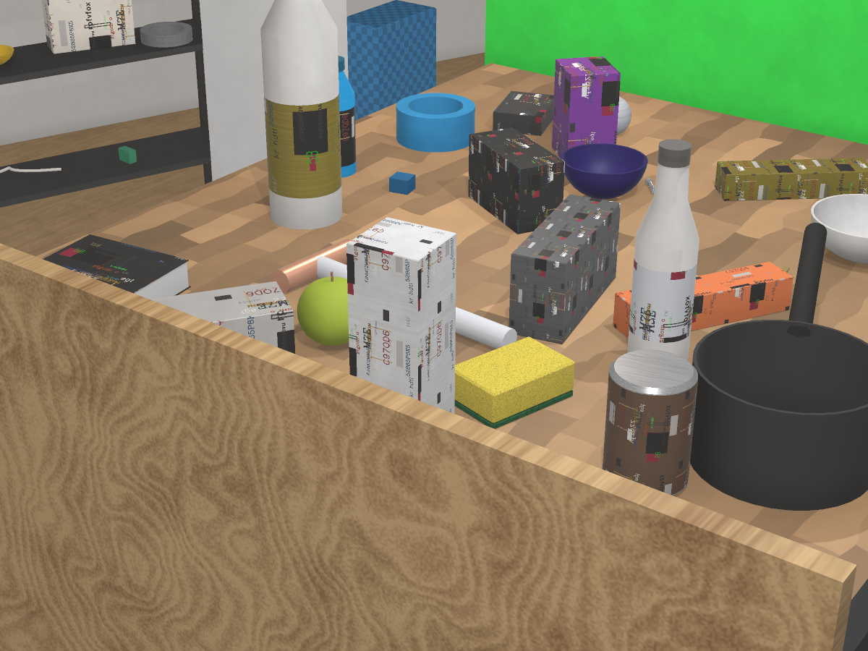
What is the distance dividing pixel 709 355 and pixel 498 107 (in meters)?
0.833

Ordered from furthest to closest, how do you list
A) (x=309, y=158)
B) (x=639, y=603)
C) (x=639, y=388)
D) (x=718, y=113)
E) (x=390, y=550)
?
(x=718, y=113) > (x=309, y=158) > (x=639, y=388) > (x=390, y=550) > (x=639, y=603)

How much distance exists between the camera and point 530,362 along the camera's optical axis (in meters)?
1.375

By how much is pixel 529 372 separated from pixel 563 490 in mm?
461

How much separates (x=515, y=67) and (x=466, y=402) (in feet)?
3.531

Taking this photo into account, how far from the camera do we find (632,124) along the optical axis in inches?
82.10

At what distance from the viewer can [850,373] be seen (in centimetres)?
131.4

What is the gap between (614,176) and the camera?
1789mm

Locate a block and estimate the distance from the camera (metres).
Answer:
(402,183), 1.841 metres

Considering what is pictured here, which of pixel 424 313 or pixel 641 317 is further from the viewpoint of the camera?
pixel 641 317

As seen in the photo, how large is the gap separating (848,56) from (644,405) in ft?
3.214

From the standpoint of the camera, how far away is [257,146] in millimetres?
2954

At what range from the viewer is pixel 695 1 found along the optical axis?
82.20 inches

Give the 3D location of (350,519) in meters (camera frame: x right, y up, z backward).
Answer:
(-0.059, -0.138, -1.034)

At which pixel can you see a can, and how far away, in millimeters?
(650,419), 1198 millimeters

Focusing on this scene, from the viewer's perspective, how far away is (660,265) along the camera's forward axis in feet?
4.501

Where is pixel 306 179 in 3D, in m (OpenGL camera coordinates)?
(-0.150, 0.172, -1.718)

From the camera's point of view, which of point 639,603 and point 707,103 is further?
point 707,103

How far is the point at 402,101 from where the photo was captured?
79.58 inches
